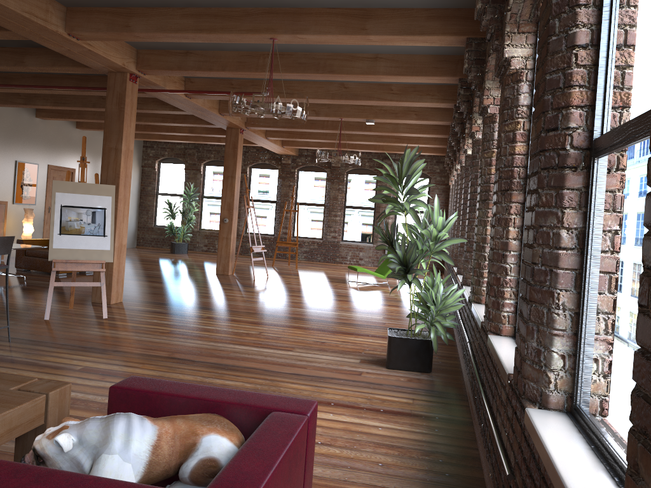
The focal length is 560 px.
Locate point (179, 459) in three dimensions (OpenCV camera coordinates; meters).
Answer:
(-0.50, 0.83, 1.94)

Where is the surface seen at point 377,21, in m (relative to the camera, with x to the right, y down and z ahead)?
(0.49, -1.87, 5.36)

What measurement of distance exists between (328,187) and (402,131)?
18.0 ft

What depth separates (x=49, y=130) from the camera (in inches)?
519

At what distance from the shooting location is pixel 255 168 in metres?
16.9

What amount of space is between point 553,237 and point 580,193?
19cm

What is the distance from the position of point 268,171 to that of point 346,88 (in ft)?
28.6

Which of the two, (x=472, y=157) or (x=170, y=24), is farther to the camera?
(x=472, y=157)

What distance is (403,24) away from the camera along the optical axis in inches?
209

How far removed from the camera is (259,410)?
87.7 inches

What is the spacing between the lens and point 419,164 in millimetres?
5179

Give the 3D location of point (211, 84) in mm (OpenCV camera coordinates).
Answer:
(-1779, -2077, 8779)

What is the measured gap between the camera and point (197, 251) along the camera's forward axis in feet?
55.9

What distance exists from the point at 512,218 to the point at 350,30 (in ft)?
8.95

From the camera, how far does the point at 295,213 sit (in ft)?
54.6

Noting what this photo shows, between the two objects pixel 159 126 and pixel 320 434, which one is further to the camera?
pixel 159 126

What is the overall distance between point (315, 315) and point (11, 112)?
854 cm

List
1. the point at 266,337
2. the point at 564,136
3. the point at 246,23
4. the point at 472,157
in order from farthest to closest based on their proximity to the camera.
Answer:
1. the point at 472,157
2. the point at 266,337
3. the point at 246,23
4. the point at 564,136

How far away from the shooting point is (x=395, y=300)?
980 cm

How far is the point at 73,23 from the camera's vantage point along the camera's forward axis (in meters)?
5.96

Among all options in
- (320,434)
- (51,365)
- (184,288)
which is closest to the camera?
(320,434)

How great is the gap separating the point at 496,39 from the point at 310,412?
299 centimetres

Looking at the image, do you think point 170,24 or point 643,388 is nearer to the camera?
point 643,388
